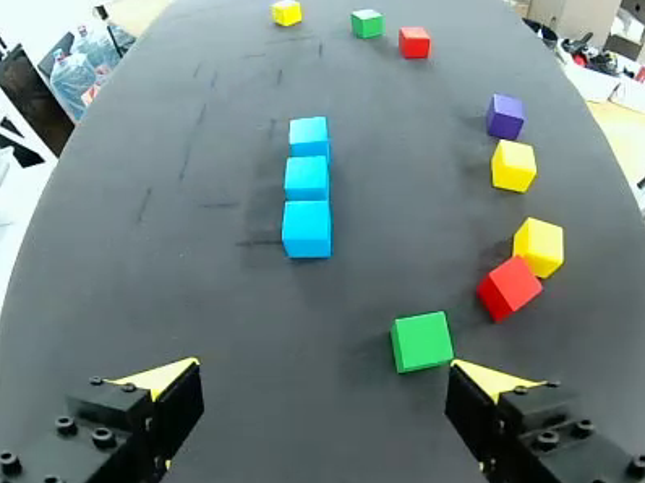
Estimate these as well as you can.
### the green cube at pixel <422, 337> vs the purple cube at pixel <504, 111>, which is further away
the purple cube

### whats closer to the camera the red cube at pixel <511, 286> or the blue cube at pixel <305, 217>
the red cube

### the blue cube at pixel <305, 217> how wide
3.2 cm

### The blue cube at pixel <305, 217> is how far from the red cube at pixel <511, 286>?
14.4 cm

